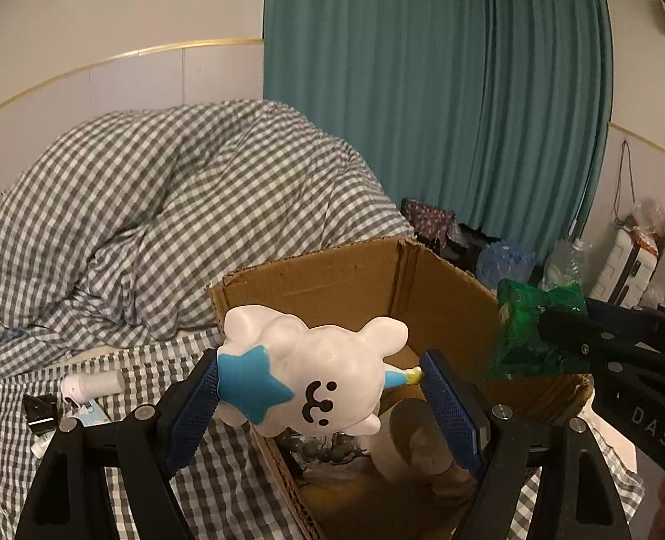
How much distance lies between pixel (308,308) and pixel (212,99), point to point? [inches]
About 41.7 inches
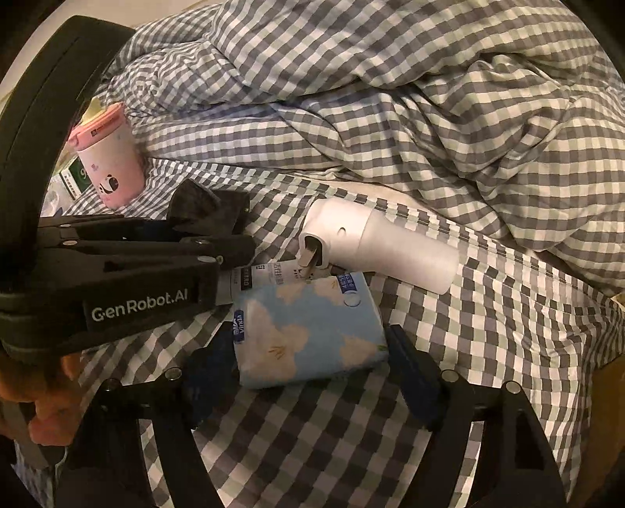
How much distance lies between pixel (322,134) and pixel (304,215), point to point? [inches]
About 3.4 inches
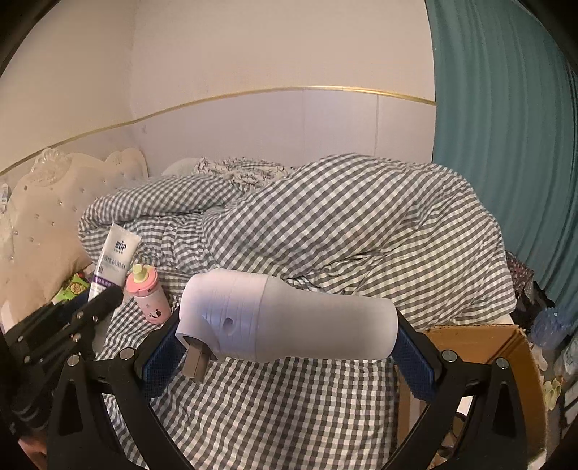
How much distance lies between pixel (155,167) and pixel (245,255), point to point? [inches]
About 58.8 inches
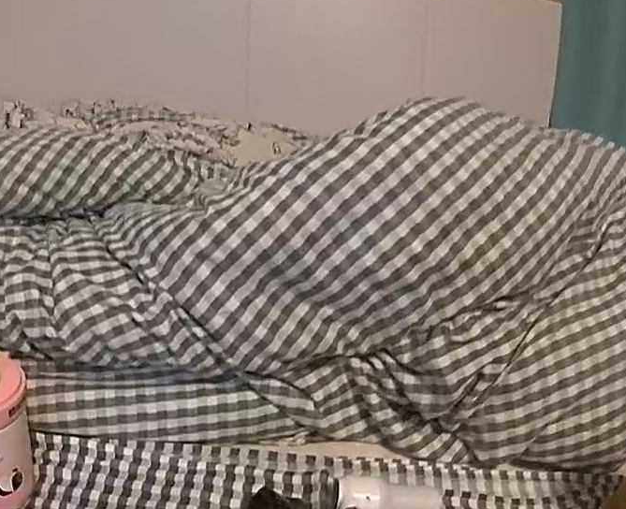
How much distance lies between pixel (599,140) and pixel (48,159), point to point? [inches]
About 27.1 inches
